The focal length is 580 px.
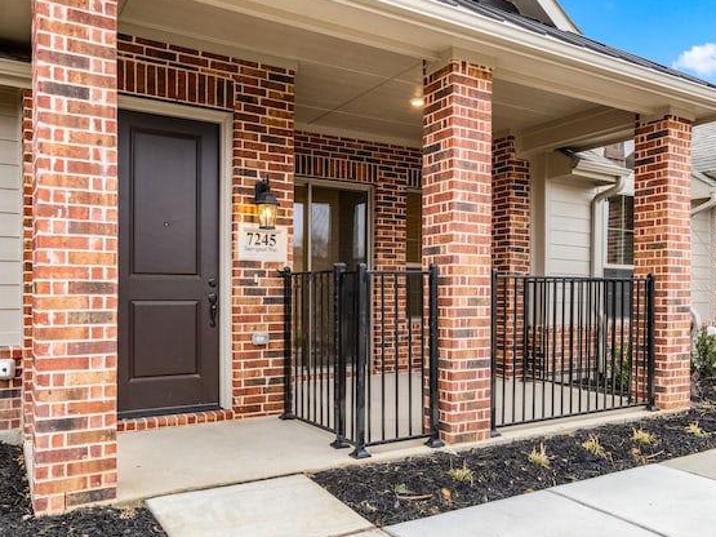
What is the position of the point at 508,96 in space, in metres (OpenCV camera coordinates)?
(1.38, -1.57, 5.28)

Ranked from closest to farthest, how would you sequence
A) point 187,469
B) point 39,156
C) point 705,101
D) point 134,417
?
point 39,156 → point 187,469 → point 134,417 → point 705,101

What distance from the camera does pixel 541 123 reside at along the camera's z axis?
6234 millimetres

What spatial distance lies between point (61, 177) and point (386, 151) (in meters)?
4.25

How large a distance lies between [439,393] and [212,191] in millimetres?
2224

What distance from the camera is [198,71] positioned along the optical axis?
430cm

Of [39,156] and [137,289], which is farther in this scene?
[137,289]

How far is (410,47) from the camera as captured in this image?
12.8 ft

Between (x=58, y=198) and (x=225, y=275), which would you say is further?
(x=225, y=275)

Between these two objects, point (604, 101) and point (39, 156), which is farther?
point (604, 101)

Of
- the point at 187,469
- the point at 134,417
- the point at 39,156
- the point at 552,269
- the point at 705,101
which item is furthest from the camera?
the point at 552,269

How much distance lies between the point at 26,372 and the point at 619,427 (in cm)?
432

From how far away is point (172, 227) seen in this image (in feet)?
14.0

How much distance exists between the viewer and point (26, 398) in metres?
4.02

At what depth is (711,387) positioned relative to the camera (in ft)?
20.3

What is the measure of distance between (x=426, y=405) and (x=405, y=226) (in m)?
3.00

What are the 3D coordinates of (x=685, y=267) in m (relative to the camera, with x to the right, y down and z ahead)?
(2.90, -0.01, 5.06)

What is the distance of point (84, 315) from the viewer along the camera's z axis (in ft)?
9.19

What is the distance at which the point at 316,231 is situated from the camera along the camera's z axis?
6228 mm

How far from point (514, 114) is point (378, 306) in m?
2.51

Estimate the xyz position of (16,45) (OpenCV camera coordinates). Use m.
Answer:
(-2.33, -1.52, 4.07)

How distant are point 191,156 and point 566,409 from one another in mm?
3668

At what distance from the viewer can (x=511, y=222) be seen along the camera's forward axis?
666 centimetres
